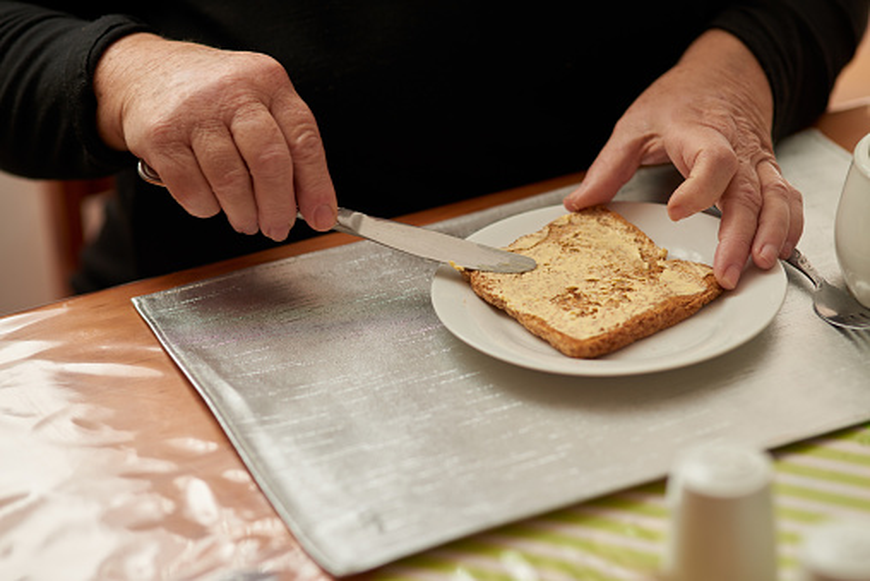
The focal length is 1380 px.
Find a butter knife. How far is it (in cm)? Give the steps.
Position in the image: (415, 239)
Opposite edges: (141, 170), (531, 269)
Size in the image = sqrt((531 - 141)^2 + (269 - 170)^2) = 402 px
Real size ≈ 22.2 cm
Distance = focal length * real size / size in the image = 1380 * 22.2 / 402 = 76.2 cm
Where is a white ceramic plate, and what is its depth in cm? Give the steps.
Position in the image: (641, 353)
Opposite edges: (435, 309), (785, 295)
Size in the image = sqrt((785 - 435)^2 + (309 - 295)^2) = 350 px
Real size ≈ 17.9 cm
Distance = focal length * real size / size in the image = 1380 * 17.9 / 350 = 70.6 cm
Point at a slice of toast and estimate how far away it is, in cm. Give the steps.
Position in the image: (598, 285)
Opposite edges: (464, 275), (721, 288)
Size in the image = sqrt((721 - 464)^2 + (288 - 275)^2) = 257 px
Real size ≈ 13.5 cm
Distance = focal length * real size / size in the image = 1380 * 13.5 / 257 = 72.5 cm
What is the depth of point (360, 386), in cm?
69.1
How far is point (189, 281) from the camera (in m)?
0.811
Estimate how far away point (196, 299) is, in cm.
78.8
